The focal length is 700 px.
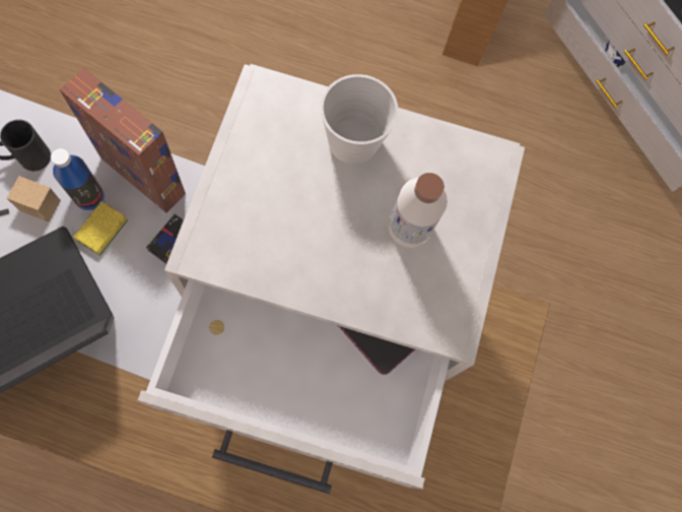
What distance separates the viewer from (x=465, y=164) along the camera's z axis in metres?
0.886

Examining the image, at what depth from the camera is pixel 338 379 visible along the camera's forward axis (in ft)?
2.954

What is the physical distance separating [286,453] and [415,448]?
51.4cm

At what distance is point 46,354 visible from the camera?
49.21 inches

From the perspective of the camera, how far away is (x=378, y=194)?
866mm

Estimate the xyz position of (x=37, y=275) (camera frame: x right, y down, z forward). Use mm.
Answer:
(-594, 39, 1356)

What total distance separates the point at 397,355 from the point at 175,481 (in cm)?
59.9

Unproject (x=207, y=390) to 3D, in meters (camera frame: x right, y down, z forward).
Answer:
(-0.170, 0.171, 0.884)

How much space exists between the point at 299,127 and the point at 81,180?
0.596m

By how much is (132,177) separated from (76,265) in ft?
0.675

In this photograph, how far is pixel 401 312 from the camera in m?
0.823

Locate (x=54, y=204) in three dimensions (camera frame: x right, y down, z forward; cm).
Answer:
(-57.6, -10.3, 139.5)

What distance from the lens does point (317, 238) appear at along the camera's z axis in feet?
2.766

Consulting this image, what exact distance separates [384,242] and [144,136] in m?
0.536

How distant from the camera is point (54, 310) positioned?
4.390 feet

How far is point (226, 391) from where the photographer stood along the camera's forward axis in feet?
2.906

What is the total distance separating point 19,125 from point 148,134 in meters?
0.370

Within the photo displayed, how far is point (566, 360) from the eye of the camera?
7.578 ft
